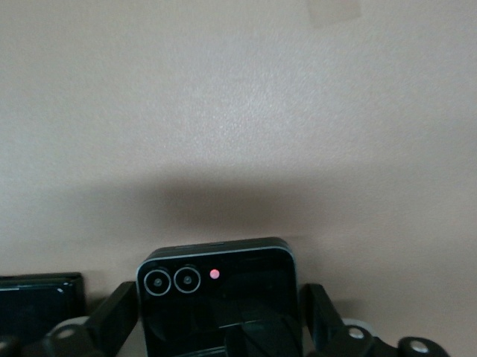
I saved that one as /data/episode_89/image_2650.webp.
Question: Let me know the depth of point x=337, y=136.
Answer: 13.7cm.

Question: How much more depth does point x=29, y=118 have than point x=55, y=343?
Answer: 3.6cm.

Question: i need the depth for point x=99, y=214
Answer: 14.0cm.

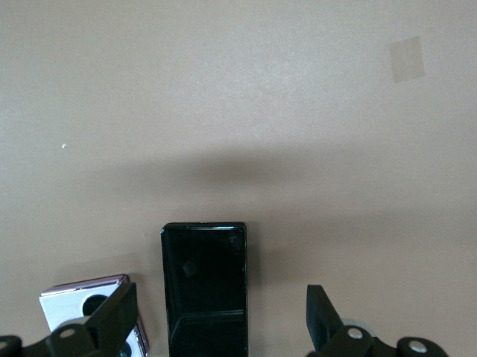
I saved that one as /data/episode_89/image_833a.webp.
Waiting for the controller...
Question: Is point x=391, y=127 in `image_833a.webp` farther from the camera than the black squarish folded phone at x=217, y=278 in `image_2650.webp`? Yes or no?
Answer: Yes.

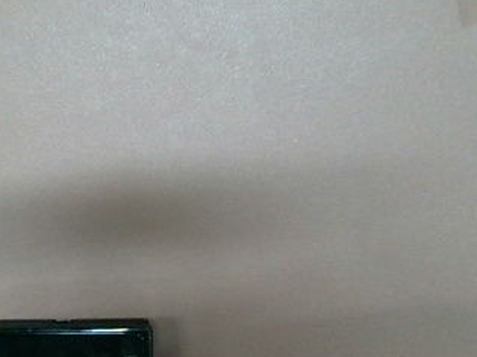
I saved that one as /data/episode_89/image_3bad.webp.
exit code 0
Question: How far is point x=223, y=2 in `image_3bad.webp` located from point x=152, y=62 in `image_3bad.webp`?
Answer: 3.4cm.

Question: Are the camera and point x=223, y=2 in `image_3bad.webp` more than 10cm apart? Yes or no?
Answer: Yes.

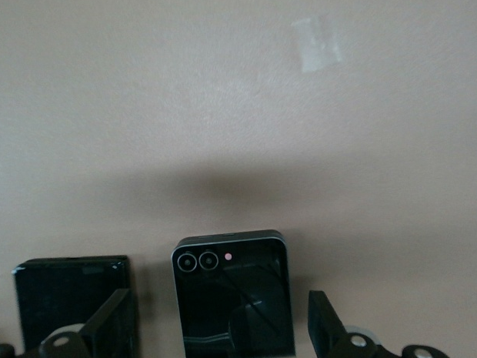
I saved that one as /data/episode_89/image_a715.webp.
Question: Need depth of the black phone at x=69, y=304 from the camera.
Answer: 18.7cm.

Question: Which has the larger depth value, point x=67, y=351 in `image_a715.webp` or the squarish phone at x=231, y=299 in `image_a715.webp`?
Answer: The squarish phone at x=231, y=299 in `image_a715.webp`.

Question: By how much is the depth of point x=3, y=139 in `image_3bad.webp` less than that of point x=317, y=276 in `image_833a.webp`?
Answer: 3.6cm.

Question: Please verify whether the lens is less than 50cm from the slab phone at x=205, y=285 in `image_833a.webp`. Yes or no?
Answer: Yes.

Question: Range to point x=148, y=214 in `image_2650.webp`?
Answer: 14.0cm.

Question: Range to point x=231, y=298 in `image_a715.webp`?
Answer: 18.1cm.

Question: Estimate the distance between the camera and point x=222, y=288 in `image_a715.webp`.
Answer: 18.0cm.

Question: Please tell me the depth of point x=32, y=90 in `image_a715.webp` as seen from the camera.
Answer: 18.2cm.

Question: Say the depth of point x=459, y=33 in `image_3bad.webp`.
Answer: 23.7cm.

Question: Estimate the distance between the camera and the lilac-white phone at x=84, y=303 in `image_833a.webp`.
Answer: 24.4cm.

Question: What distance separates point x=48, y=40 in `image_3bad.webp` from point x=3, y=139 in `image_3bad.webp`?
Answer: 4.1cm.

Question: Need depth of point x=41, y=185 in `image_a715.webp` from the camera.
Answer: 18.9cm.

